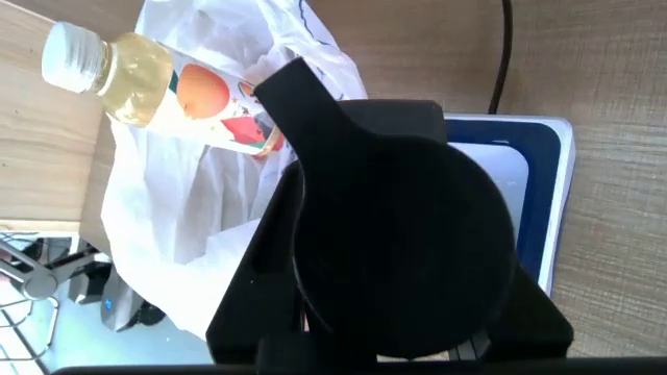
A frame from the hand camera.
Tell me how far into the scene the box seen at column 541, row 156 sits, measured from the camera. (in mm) 147
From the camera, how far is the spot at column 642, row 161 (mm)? 180
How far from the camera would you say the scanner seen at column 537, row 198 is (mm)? 146
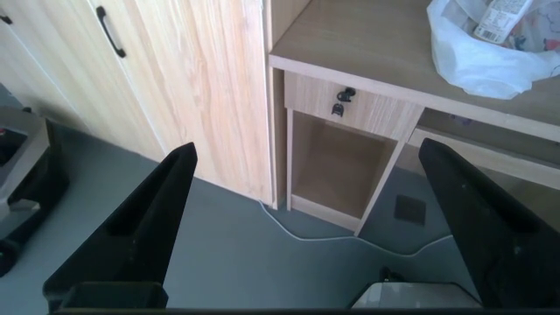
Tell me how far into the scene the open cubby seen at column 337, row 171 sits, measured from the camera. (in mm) 1096
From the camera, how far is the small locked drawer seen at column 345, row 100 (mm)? 598
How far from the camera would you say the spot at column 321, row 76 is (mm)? 579
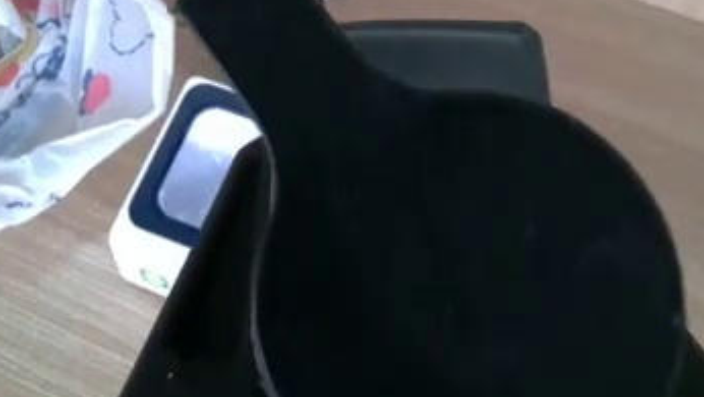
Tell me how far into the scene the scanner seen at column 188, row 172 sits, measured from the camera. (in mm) 352
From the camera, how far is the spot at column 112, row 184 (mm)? 411
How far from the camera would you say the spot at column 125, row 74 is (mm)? 408
